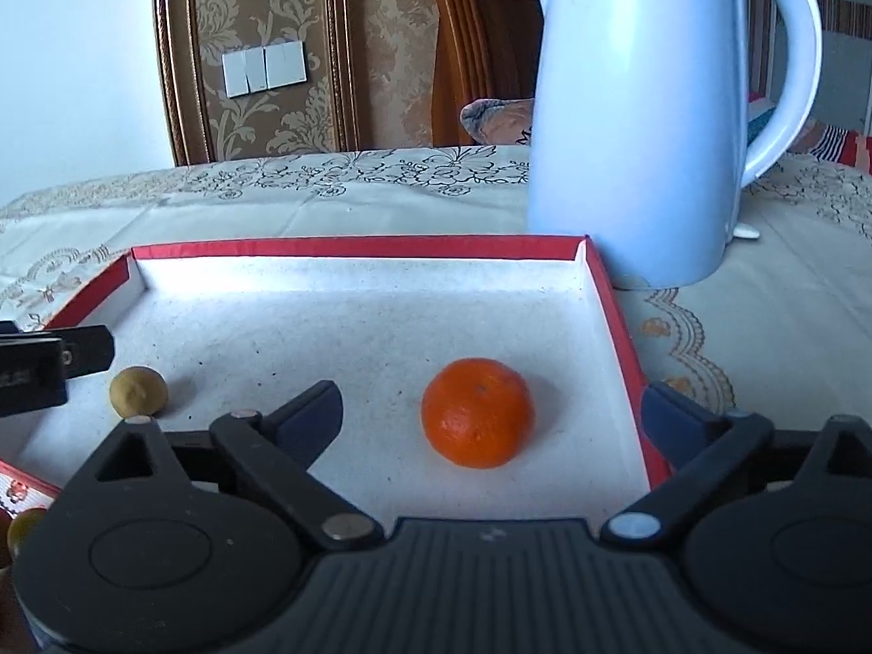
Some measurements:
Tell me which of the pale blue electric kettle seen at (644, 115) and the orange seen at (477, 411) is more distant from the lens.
The pale blue electric kettle is the farther one.
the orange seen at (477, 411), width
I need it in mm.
About 41 mm.
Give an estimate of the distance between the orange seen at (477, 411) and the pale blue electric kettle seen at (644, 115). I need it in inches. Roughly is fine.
Around 8 in.
